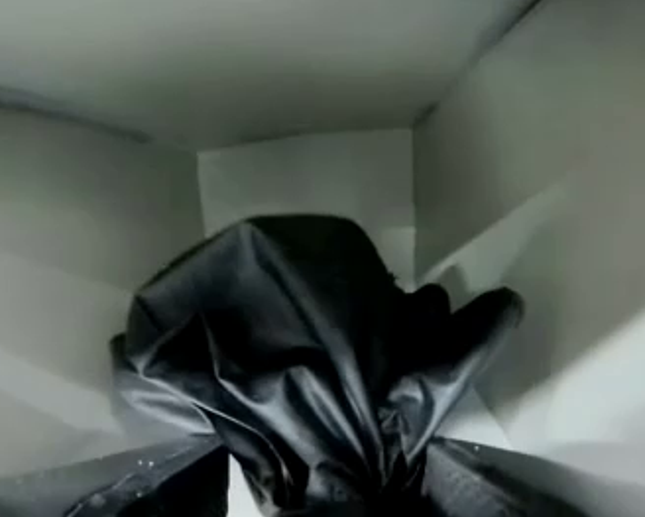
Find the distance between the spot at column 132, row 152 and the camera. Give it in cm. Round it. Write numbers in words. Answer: twenty-seven centimetres
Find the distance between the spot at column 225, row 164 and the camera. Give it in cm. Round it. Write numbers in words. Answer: thirty-nine centimetres
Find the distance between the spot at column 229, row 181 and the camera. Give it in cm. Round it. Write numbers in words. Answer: thirty-nine centimetres
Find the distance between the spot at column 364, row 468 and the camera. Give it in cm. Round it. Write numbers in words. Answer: eight centimetres
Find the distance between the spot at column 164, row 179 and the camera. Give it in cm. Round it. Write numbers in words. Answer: thirty-two centimetres
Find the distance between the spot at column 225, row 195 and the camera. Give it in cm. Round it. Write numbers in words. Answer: thirty-nine centimetres
